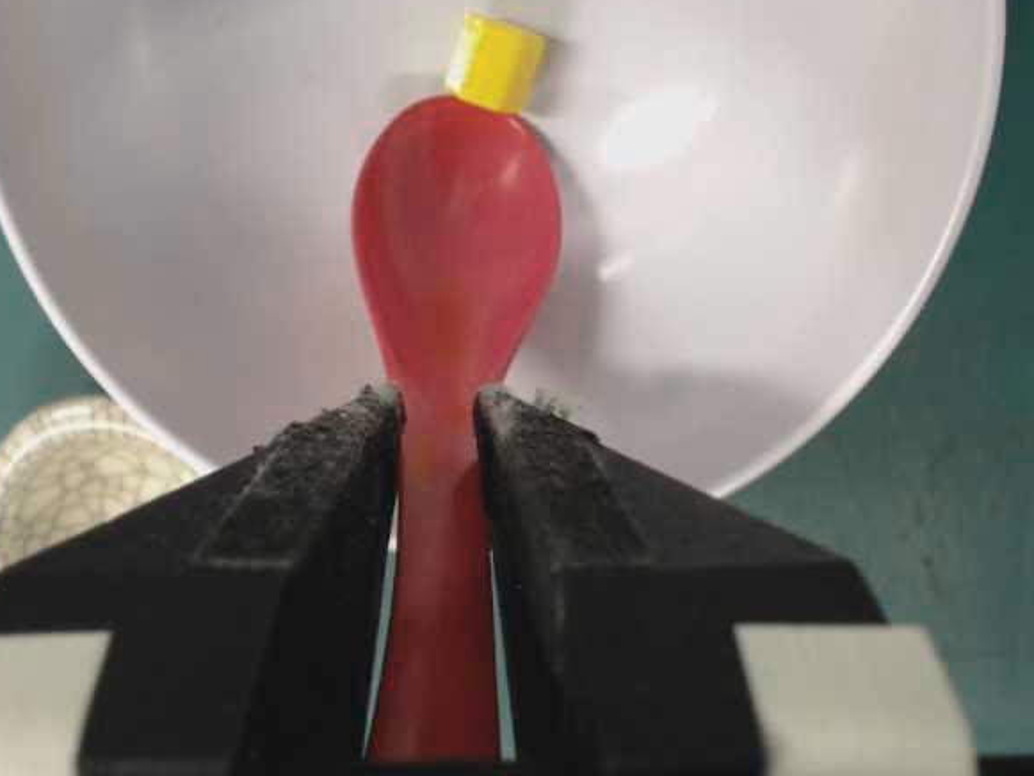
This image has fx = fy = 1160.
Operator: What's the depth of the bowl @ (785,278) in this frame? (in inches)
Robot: roughly 7.6 in
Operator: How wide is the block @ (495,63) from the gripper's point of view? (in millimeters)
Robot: roughly 16 mm
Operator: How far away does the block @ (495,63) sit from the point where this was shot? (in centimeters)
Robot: roughly 20.1 cm
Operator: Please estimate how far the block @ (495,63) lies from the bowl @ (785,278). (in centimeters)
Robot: roughly 6.2 cm
